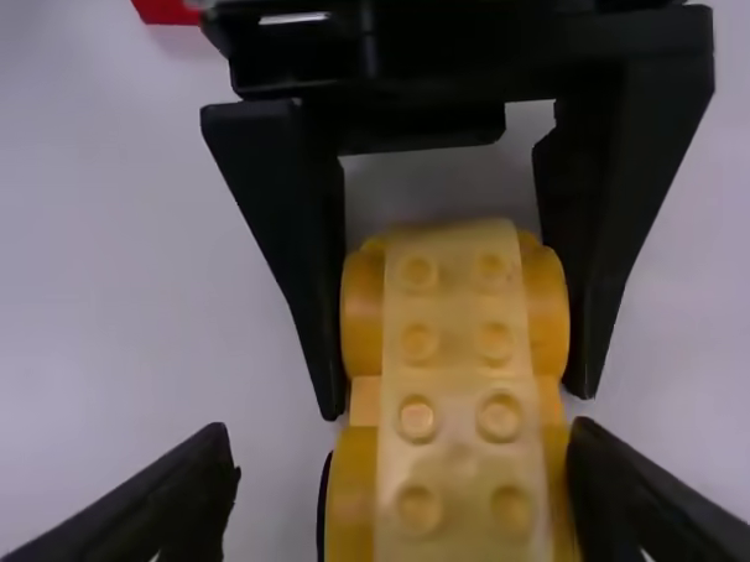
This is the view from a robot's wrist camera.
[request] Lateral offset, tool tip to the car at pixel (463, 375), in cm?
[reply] right 1.3 cm
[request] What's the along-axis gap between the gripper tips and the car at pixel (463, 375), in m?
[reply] approx. 0.010 m
